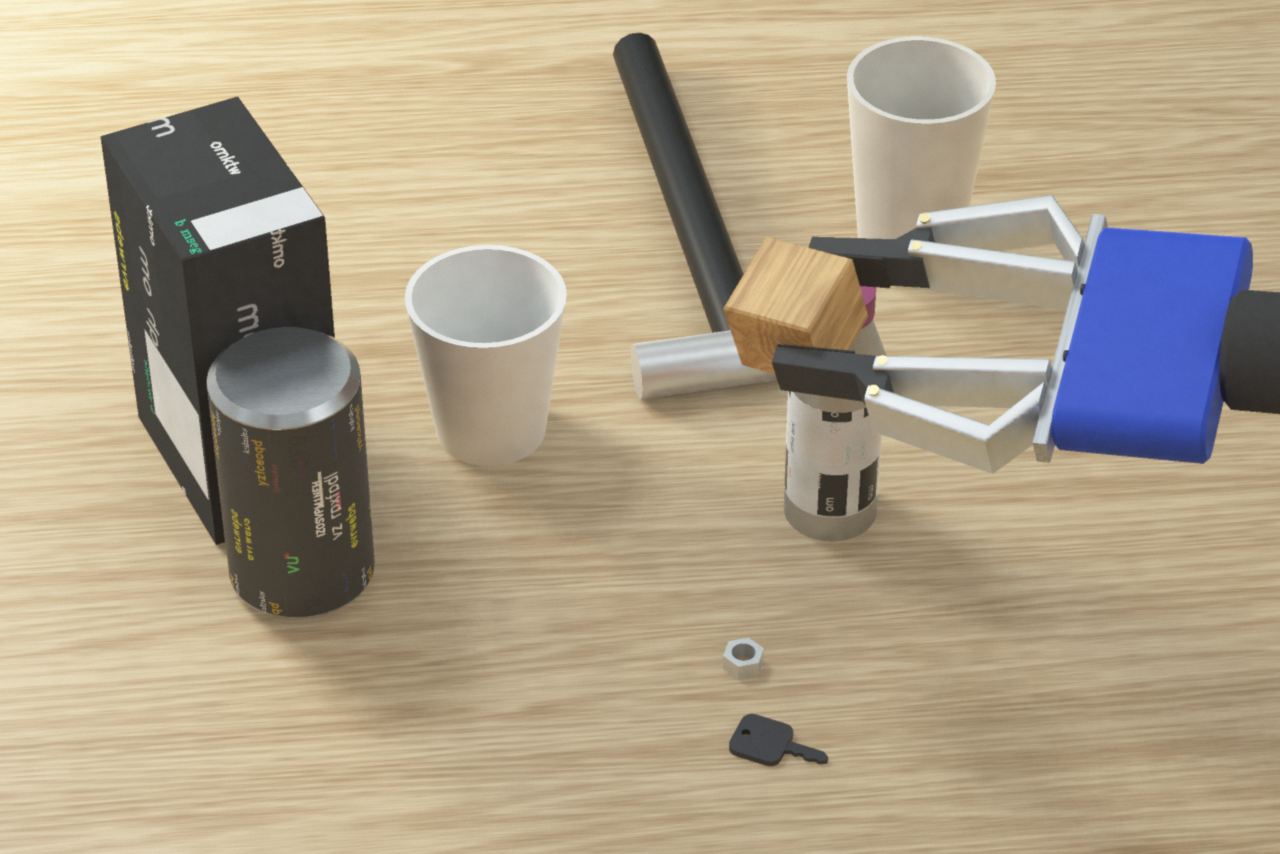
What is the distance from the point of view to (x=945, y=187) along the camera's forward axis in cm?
158.5

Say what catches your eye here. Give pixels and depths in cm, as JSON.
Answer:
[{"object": "can", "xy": [292, 471], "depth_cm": 139.1}, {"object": "key", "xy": [769, 742], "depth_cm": 139.5}]

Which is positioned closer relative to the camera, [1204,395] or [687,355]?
[1204,395]

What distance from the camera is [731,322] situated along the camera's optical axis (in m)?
1.341

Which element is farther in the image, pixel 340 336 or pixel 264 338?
pixel 340 336

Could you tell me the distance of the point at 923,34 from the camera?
5.895ft

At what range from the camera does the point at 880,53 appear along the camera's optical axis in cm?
160.1

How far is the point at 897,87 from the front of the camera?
5.306ft

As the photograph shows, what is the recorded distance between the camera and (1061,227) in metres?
1.330

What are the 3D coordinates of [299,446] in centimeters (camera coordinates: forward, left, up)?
(138.2, 14.5, -0.8)

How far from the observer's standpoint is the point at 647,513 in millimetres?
1507

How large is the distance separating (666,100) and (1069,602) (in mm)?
394

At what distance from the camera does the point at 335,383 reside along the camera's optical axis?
1.389m

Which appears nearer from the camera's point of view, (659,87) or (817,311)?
(817,311)

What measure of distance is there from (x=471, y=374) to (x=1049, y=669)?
29.4 cm

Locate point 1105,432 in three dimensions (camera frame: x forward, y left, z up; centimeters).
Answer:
(126.8, -18.2, -0.2)

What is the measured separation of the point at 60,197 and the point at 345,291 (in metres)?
0.172

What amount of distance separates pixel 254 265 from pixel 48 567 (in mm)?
188
